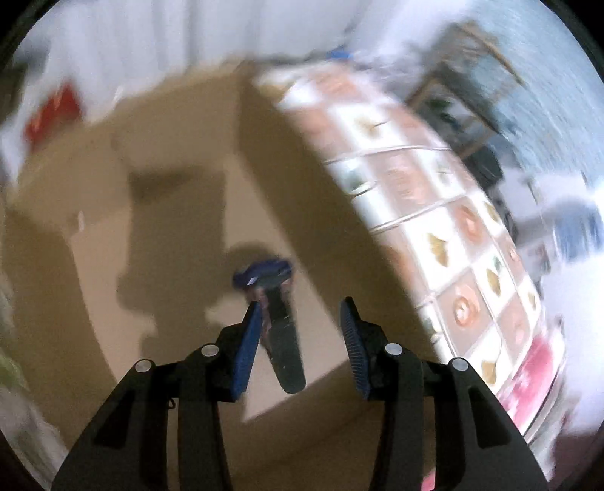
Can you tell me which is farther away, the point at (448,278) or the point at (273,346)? Looks like the point at (448,278).
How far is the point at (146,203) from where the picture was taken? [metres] I'd say 0.189 m.
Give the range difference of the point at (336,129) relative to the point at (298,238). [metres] The point at (336,129) sits 0.061 m further back.
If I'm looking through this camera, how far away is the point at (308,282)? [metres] 0.197 m, roughly.
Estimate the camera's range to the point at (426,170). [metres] 0.286 m or so.
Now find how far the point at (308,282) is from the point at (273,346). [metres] They're about 0.063 m apart.
